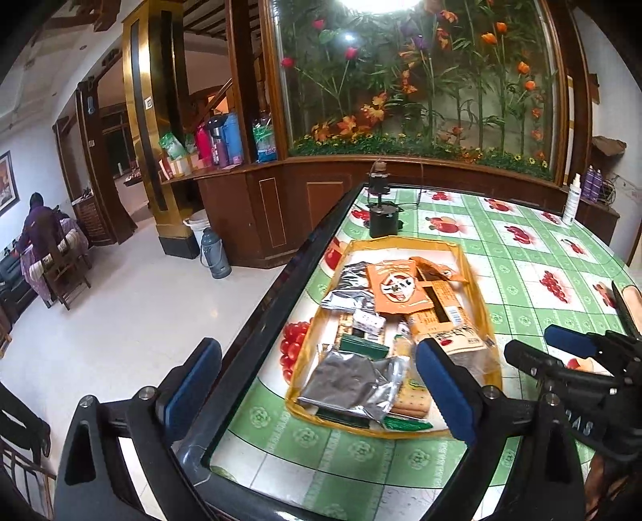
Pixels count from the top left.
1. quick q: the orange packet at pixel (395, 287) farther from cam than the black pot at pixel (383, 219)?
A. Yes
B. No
B. No
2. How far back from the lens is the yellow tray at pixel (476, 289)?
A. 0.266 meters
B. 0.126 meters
A. 0.266 meters
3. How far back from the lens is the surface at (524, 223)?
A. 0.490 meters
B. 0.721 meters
A. 0.490 meters
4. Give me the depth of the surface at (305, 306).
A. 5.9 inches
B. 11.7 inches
B. 11.7 inches
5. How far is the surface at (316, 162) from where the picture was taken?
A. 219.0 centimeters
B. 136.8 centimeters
B. 136.8 centimeters
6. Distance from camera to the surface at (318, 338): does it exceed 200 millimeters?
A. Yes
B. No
A. Yes
